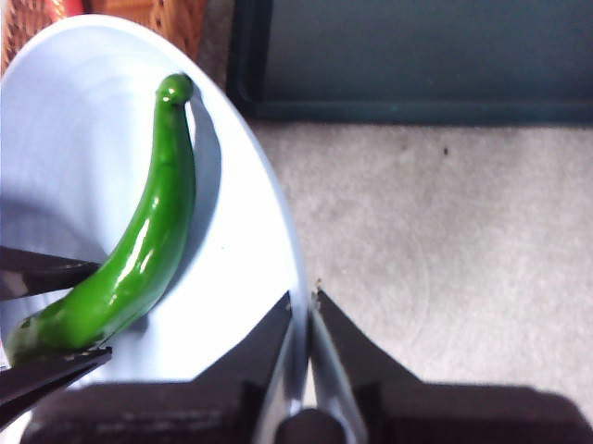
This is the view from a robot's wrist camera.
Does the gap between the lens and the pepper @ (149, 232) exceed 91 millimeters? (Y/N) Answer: Y
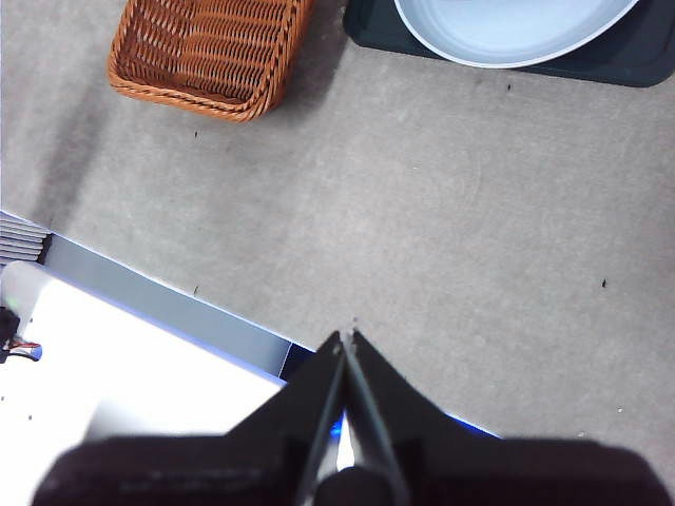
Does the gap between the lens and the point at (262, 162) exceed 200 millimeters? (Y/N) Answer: Y
